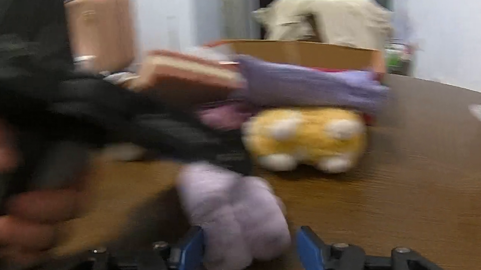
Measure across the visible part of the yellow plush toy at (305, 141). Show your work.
Real span ≈ 5.0 cm
Edge pixels: (305, 107), (305, 164)
Span in pixels = 164 - 107 = 57 px
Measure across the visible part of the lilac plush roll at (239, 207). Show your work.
Real span ≈ 4.8 cm
Edge pixels: (194, 225), (275, 194)
Span in pixels = √((275 - 194)² + (225 - 194)²) = 87 px
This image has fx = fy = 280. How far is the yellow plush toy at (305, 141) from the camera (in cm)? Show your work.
Depth = focal length · real span / span in pixels = 280 · 5.0 / 57 = 24.6 cm
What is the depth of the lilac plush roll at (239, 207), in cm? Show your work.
Depth = focal length · real span / span in pixels = 280 · 4.8 / 87 = 15.4 cm
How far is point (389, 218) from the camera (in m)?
0.204
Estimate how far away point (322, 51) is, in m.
0.519
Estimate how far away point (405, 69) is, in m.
1.779
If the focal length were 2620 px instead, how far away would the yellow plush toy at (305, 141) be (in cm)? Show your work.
Depth = focal length · real span / span in pixels = 2620 · 5.0 / 57 = 229.8 cm
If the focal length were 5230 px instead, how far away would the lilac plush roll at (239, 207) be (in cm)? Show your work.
Depth = focal length · real span / span in pixels = 5230 · 4.8 / 87 = 288.6 cm
